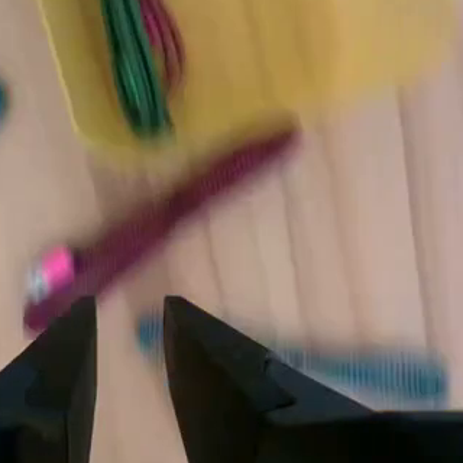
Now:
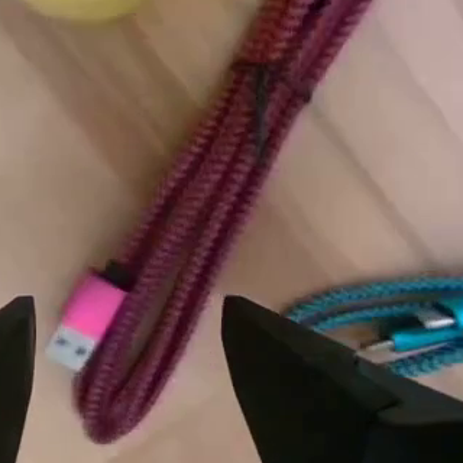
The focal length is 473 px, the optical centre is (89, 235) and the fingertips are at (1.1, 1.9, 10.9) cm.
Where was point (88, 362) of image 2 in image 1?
[46, 292]
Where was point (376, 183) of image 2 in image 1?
[220, 266]
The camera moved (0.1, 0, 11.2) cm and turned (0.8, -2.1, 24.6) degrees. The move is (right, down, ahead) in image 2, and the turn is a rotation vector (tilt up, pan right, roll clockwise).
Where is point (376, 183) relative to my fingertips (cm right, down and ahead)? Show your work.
Match in image 1: (220, 266)
Lens distortion: small
With the camera's turn undone = (220, 266) rotated by (-0.8, 2.1, -24.6) degrees = (241, 211)
Disparity in x = 241 − 376 = -135 px
Pixels from centre = 241 − 89 = 152 px
Depth = (focal length × move right − pixels from centre × move ahead) / disparity = (473 × 0.1 − 152 × 11.2) / (-135) = (47.3 − 1702.4) / (-135) = -1655.1 / (-135) = 12.3 cm
Right of the camera = (x − centre x) × depth / focal length = (376 − 89) × 12.3 / 473 = 7.5 cm
Down from the camera = (y − centre y) × depth / focal length = (183 − 235) × 12.3 / 473 = -1.4 cm
From the fingertips = (right, down, depth) − fingertips = (7.5, -1.4, 12.3) − (1.1, 1.9, 10.9) = (6.4, -3.3, 1.4) cm
Would closing now pinch that exact spot? no
